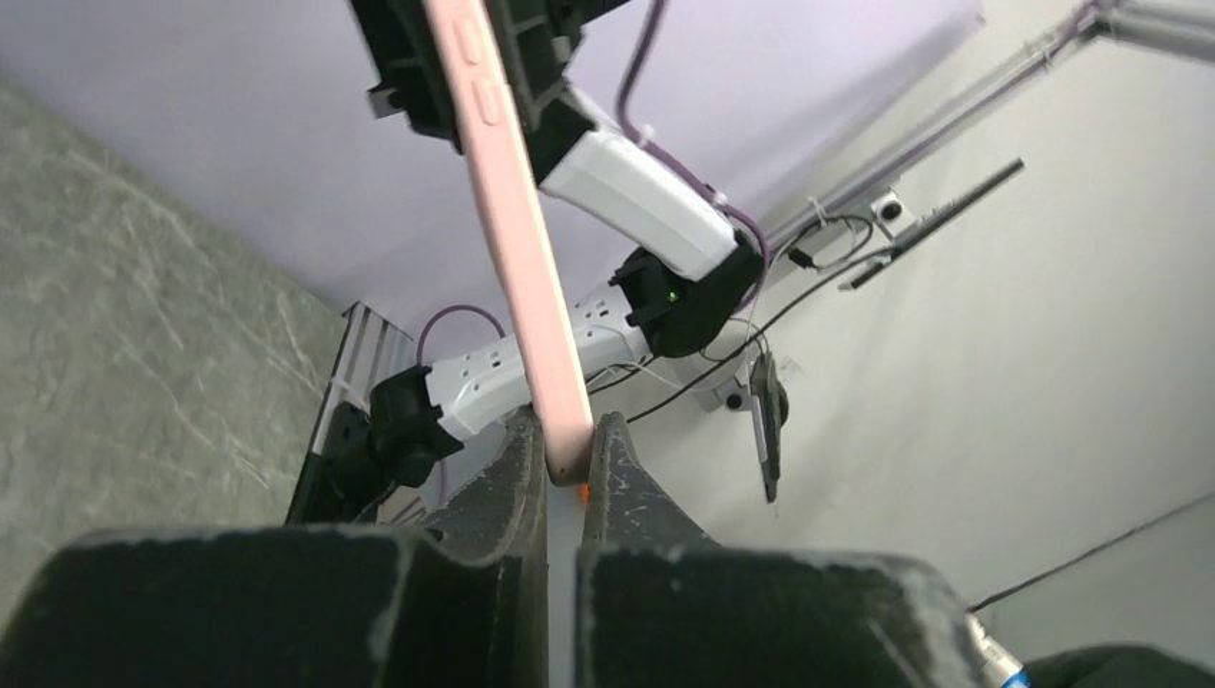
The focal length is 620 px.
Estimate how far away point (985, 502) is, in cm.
175.6
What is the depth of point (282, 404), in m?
0.611
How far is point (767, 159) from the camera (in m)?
0.839
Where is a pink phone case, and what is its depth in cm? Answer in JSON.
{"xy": [495, 151], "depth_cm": 13.3}
